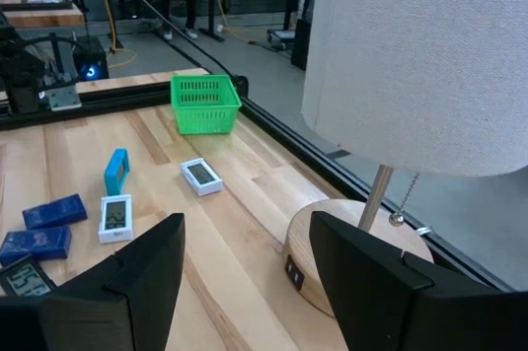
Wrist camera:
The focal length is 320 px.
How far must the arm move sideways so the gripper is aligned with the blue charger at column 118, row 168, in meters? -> Left 0.148 m.
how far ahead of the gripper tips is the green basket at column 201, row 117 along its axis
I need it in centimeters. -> 43.6 cm.
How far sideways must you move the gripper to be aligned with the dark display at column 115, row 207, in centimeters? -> Left 13.9 cm.
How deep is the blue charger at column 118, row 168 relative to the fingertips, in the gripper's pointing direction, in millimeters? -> 295 mm.
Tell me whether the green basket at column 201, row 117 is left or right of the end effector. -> Left.
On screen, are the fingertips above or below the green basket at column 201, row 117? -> Below.
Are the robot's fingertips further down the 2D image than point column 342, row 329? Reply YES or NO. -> NO.
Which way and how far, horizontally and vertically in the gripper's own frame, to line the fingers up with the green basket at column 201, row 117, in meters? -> Left 0.050 m, down 0.041 m.
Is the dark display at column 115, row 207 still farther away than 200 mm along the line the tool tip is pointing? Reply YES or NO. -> YES.
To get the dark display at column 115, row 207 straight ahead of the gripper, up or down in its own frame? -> Down.
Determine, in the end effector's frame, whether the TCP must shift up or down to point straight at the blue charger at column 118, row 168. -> Down.
